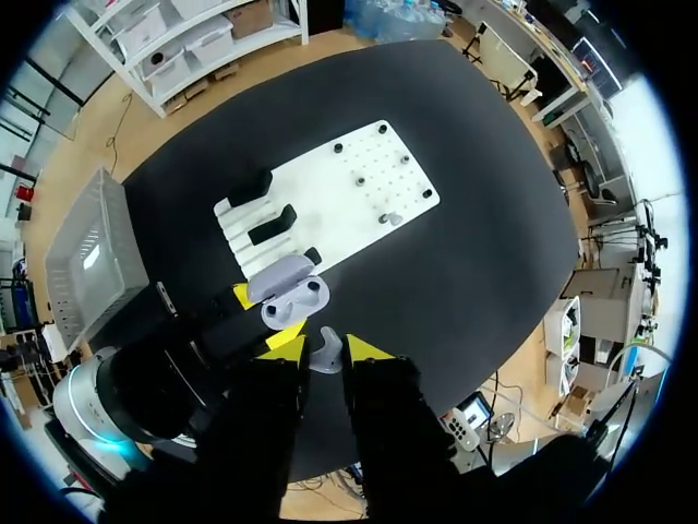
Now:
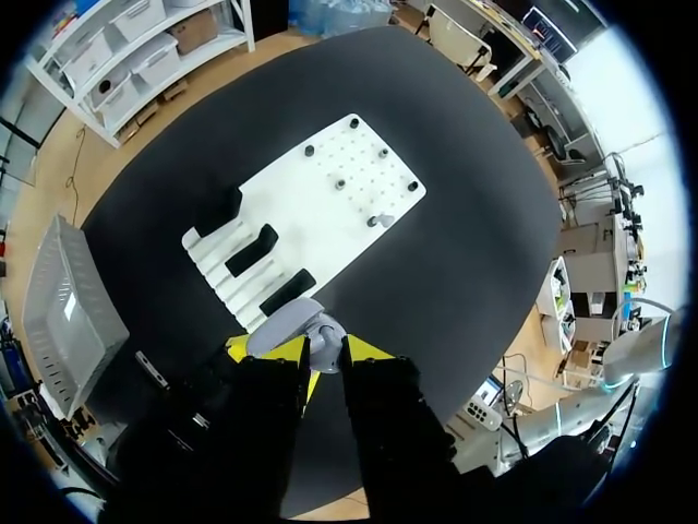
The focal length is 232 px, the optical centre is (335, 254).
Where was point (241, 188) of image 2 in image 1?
[273, 171]
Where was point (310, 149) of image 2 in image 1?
[339, 146]
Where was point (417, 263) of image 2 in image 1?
[419, 265]
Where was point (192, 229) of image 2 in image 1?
[225, 200]
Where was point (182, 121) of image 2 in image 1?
[229, 105]
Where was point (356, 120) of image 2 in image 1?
[384, 126]
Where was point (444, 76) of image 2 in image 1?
[479, 95]
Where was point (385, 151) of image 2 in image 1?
[407, 157]
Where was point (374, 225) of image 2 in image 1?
[385, 222]
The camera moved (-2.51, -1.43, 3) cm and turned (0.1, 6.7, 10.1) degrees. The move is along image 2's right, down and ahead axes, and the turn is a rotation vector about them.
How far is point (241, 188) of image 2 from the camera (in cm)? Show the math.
Same point in image 1: (273, 171)
Lens distortion: too large to triangulate
Depth by eye ≈ 25.8 cm
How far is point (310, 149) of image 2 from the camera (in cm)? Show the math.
Same point in image 1: (339, 146)
Lens distortion: too large to triangulate
Depth by eye ≈ 26.4 cm
